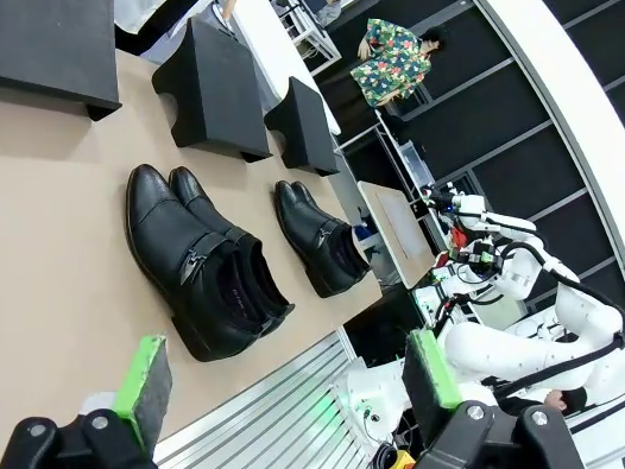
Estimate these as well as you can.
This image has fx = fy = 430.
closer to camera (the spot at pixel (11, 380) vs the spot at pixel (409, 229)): spot at pixel (11, 380)
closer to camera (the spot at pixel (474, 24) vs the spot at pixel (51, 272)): spot at pixel (51, 272)
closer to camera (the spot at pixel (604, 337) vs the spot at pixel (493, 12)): spot at pixel (604, 337)
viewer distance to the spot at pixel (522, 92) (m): 4.33
